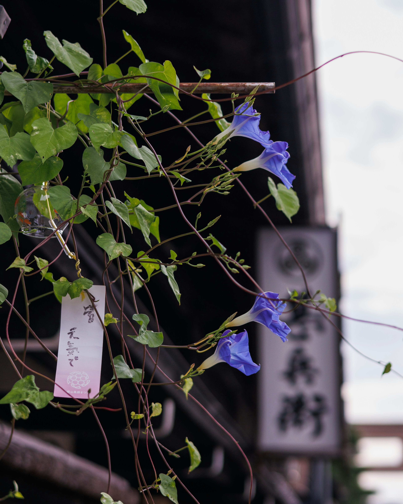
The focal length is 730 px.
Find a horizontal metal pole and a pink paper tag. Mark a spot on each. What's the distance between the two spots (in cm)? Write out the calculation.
Horizontal metal pole: at (183, 88), depth ≈ 92.6 cm
Pink paper tag: at (80, 346), depth ≈ 91.3 cm
Difference in the image plane ≈ 35.1 cm
Depth difference = 92.6 - 91.3 = 1.3 cm
Straight-line distance = √(difference in the image plane² + depth difference²) = √(35.1² + 1.3²) = 35.1 cm
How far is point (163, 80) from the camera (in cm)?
89.4
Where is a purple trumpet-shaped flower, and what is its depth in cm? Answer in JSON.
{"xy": [233, 354], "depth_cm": 92.6}
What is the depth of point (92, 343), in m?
0.916
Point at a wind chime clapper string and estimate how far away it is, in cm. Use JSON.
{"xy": [55, 227], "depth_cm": 94.4}
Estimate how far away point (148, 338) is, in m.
0.895
